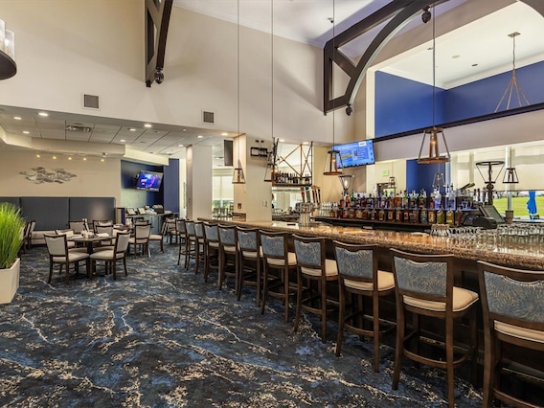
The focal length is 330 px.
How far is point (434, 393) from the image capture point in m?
2.39

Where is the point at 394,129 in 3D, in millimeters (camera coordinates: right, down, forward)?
(3306, -2009, 8877)

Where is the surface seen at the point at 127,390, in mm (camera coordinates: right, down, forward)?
(-1084, 1401, 2460)

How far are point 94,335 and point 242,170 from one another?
4.93 meters

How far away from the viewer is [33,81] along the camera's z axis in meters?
5.48

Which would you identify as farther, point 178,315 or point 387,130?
point 387,130

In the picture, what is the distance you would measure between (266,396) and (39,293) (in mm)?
4487

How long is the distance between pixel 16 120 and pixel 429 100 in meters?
10.7

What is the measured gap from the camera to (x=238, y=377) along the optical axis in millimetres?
2624

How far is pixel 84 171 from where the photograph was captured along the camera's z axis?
11.2 metres

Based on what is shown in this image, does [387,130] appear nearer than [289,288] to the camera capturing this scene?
No

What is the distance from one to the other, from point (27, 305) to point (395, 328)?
15.6ft

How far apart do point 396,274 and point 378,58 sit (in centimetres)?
724

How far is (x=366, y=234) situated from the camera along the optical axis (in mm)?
3714

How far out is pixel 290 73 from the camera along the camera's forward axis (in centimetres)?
816

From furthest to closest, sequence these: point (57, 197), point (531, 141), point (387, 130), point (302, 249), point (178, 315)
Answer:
point (57, 197)
point (387, 130)
point (531, 141)
point (178, 315)
point (302, 249)

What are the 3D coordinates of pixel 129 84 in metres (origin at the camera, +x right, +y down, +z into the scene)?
(-2.73, -2.29, 6.28)

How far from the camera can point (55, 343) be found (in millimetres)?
3290

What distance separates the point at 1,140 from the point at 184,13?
582 centimetres

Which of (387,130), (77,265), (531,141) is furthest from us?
(387,130)

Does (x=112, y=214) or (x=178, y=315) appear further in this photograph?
(x=112, y=214)

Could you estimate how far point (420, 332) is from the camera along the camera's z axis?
2973 mm

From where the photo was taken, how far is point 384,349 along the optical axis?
3.10m
